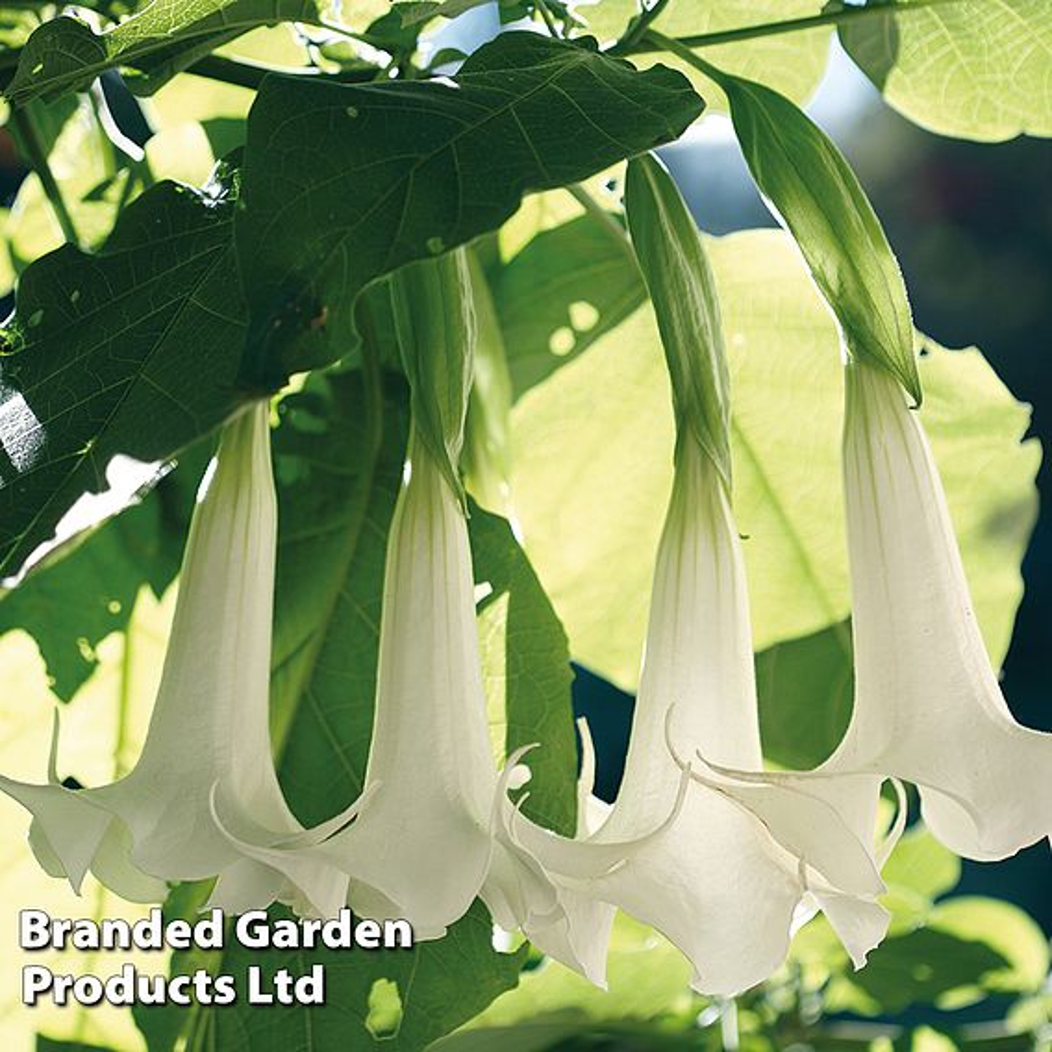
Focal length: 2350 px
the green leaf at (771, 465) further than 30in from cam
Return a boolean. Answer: True
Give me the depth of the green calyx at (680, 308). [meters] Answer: 0.817m.
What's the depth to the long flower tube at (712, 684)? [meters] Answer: 0.800m.
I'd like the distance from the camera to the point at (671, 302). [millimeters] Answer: 814mm.
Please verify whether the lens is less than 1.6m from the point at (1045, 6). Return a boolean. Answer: True
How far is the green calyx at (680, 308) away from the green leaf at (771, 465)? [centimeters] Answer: 30.1cm.
